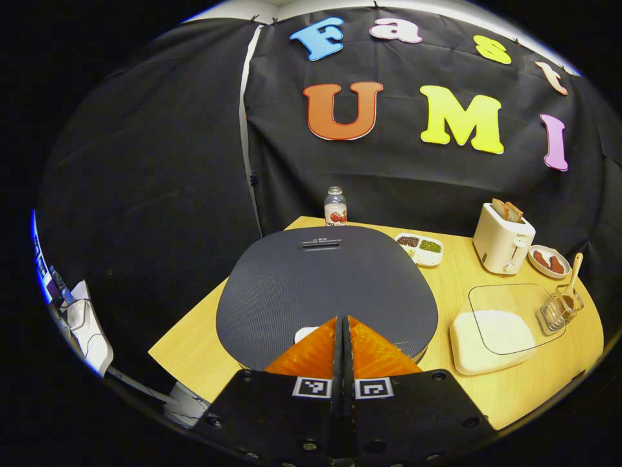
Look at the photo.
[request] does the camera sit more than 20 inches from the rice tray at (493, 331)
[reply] no
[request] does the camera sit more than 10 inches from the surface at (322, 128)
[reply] yes
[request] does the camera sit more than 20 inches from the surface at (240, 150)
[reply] yes
